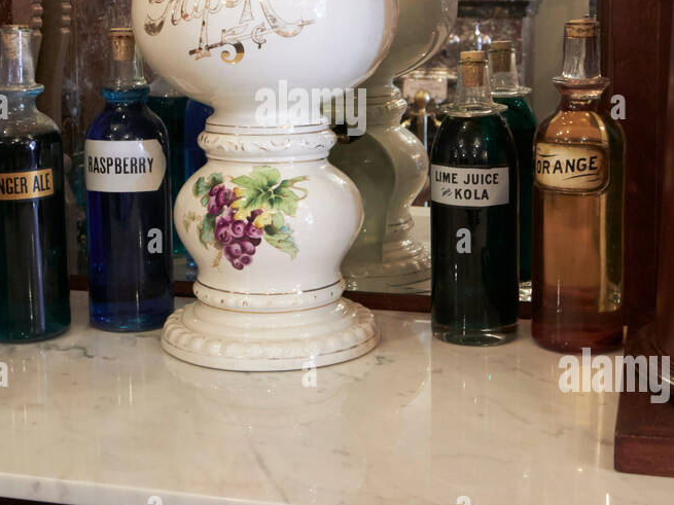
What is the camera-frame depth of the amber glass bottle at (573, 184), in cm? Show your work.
Opposite edges: (579, 19), (577, 352)
True size across the line of sight ~ 31.5 cm
Size in pixels = sqrt((579 - 577)**2 + (352 - 19)**2) = 333 px
Focal length ~ 1150 px
Depth = focal length * true size / size in pixels = 1150 * 31.5 / 333 = 108.8 cm
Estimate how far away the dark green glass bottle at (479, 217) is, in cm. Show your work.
Opposite edges: (470, 51), (476, 345)
True size across the line of sight ~ 28.6 cm
Size in pixels = sqrt((476 - 470)**2 + (345 - 51)**2) = 294 px
Depth = focal length * true size / size in pixels = 1150 * 28.6 / 294 = 111.9 cm
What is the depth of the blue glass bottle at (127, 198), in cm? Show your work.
Opposite edges: (120, 28), (131, 332)
True size across the line of sight ~ 31.7 cm
Size in pixels = sqrt((131 - 120)**2 + (332 - 28)**2) = 304 px
Depth = focal length * true size / size in pixels = 1150 * 31.7 / 304 = 119.9 cm
